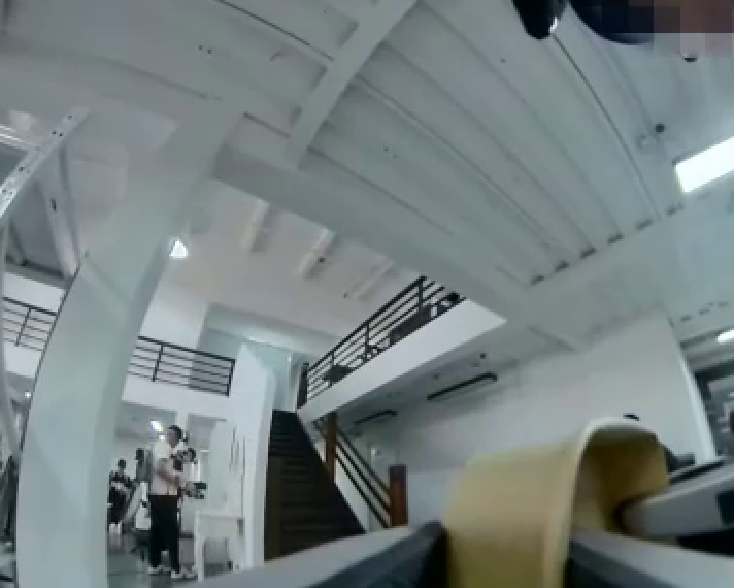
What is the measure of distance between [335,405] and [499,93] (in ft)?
15.803

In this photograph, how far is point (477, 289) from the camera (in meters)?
2.261

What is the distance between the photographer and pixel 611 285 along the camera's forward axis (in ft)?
7.771

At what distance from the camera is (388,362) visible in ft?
13.367

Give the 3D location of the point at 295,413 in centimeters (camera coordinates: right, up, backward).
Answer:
(-163.6, -248.6, -664.5)

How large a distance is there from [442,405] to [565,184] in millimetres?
3783

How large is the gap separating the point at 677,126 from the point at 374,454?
6.151 m

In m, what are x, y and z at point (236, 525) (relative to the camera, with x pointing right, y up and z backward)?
(-1.408, -2.049, -2.536)

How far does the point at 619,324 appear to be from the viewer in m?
2.773

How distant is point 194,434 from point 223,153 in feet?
19.226

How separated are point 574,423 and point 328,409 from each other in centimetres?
398.1

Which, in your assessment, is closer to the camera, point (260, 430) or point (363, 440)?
point (260, 430)

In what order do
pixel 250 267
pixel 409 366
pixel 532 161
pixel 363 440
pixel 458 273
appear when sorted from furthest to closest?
pixel 250 267 → pixel 363 440 → pixel 409 366 → pixel 458 273 → pixel 532 161

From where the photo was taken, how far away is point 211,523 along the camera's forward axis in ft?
8.015

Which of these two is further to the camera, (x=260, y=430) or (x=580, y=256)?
(x=260, y=430)

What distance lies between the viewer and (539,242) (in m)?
2.136

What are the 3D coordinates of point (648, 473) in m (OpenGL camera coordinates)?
(0.167, -0.105, -0.116)

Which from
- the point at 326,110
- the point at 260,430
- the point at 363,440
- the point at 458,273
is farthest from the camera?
the point at 363,440

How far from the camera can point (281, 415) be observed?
20.695 ft

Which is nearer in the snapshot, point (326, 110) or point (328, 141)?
point (326, 110)

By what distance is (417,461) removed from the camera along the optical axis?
14.916ft

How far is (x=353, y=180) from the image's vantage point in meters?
1.904

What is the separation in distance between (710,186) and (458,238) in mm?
1835
